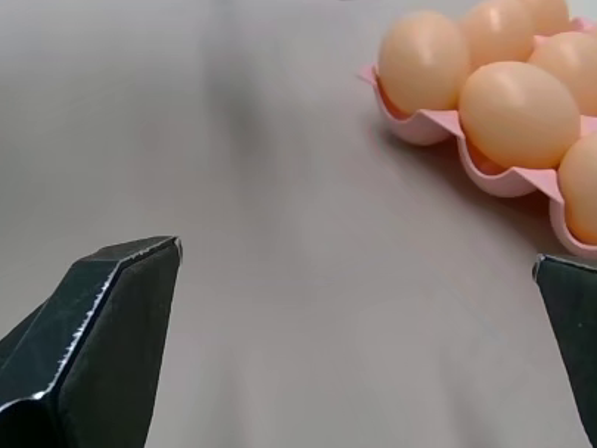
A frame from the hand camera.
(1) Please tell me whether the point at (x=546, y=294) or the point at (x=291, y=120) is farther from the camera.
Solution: point at (x=291, y=120)
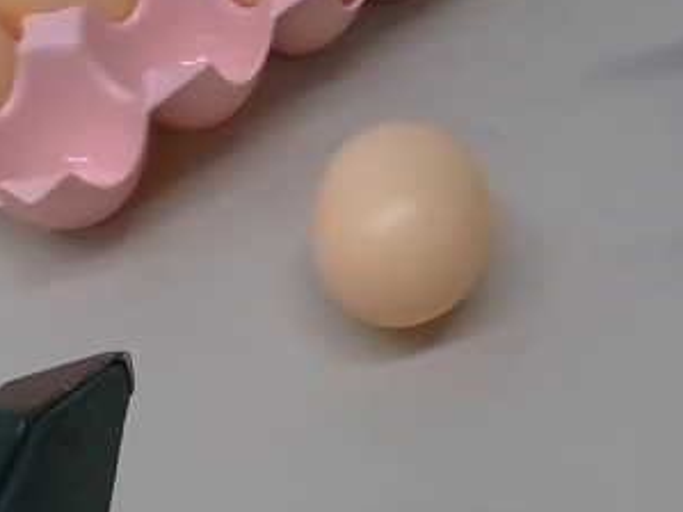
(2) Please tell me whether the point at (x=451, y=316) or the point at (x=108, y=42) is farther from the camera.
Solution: point at (x=108, y=42)
